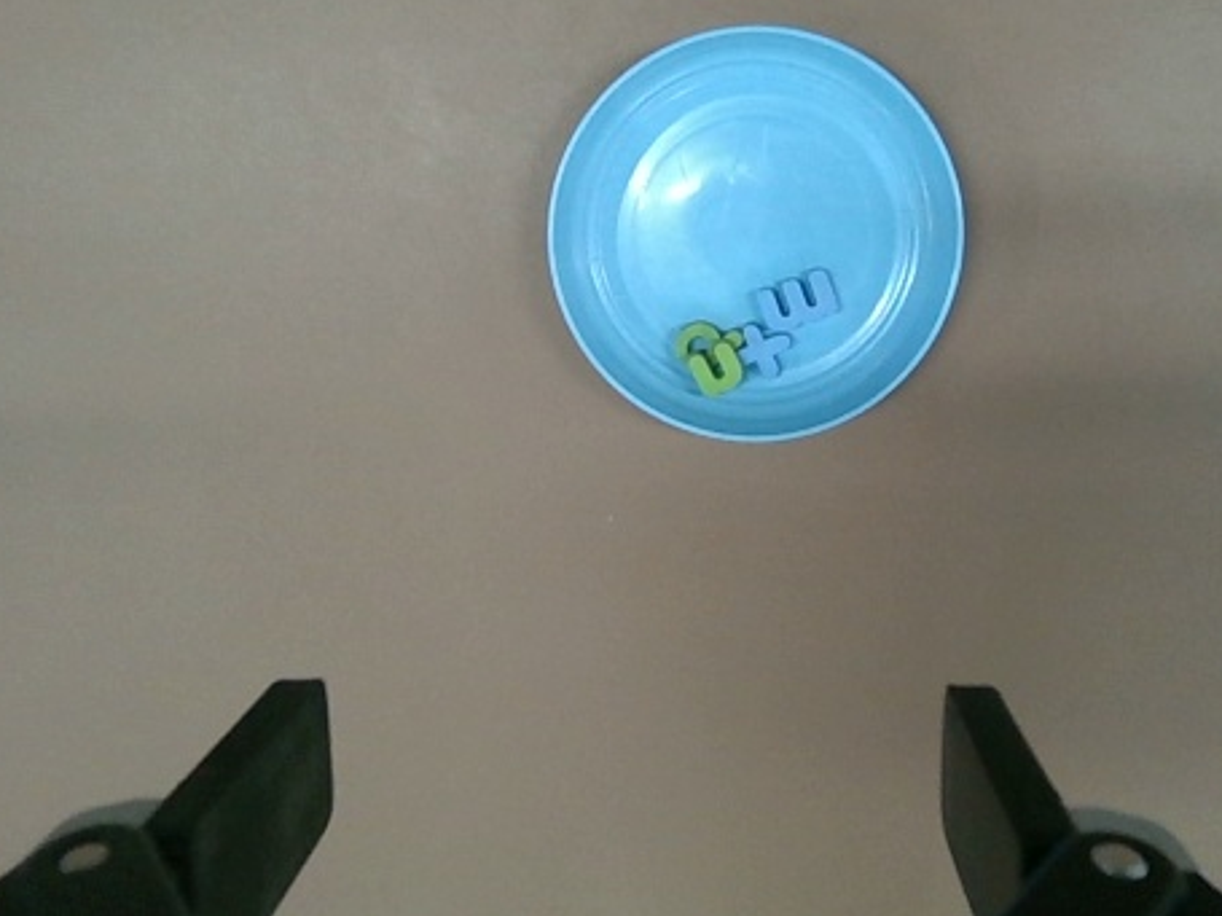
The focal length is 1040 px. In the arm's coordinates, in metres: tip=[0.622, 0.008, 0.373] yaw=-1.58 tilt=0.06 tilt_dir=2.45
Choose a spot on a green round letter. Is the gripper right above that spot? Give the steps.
Green round letter: pixel (710, 355)
Spot straight below the gripper: (708, 378)
Gap right in the picture ≈ 0.001 m
Gap up in the picture ≈ 0.010 m
Picture right, in the arm's axes = (cos(yaw), sin(yaw)) = (cos(-1.58), sin(-1.58)) = (-0.009, -1.000)
Picture up, in the arm's axes = (-sin(yaw), cos(yaw)) = (1.000, -0.009)
Move = gap right × picture right + gap up × picture up = 0.001 × (-0.009, -1.000) + 0.010 × (1.000, -0.009) = (0.010, -0.001) m
Target = tip + move = (0.622, 0.008) + (0.010, -0.001) = (0.632, 0.007) m
Length of the move = √(0.010² + (-0.001)²) = 0.010 m
Lined up (within 0.02 m)? 0.010 < 0.02, so yes
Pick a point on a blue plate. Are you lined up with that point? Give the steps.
Blue plate: pixel (640, 149)
Spot straight below the gripper: (708, 378)
Gap right in the picture ≈ -0.031 m
Gap up in the picture ≈ 0.114 m
Picture right, in the arm's axes = (cos(yaw), sin(yaw)) = (cos(-1.58), sin(-1.58)) = (-0.009, -1.000)
Picture up, in the arm's axes = (-sin(yaw), cos(yaw)) = (1.000, -0.009)
Move = gap right × picture right + gap up × picture up = -0.031 × (-0.009, -1.000) + 0.114 × (1.000, -0.009) = (0.114, 0.030) m
Target = tip + move = (0.622, 0.008) + (0.114, 0.030) = (0.736, 0.038) m
Length of the move = √(0.114² + 0.030²) = 0.118 m
Lined up (within 0.02 m)? 0.118 ≥ 0.02, so no
